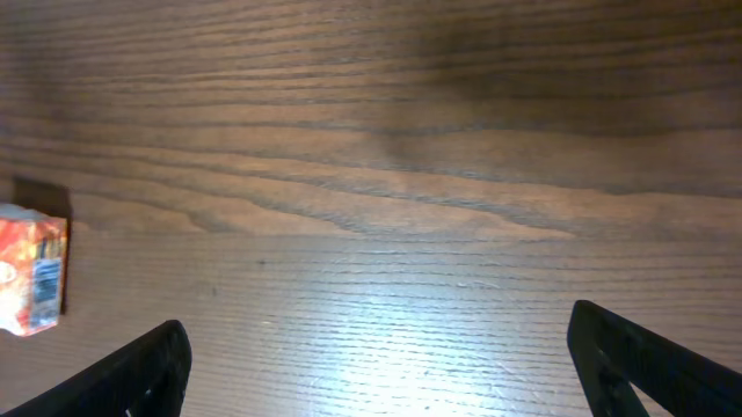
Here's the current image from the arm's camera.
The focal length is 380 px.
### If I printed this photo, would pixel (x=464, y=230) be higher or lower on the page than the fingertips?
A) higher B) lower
A

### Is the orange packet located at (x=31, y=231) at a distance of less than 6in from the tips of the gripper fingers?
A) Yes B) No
B

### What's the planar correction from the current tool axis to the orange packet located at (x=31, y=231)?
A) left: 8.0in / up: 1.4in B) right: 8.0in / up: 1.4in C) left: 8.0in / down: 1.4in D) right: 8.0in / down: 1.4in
C

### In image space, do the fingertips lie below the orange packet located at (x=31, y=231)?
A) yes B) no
A

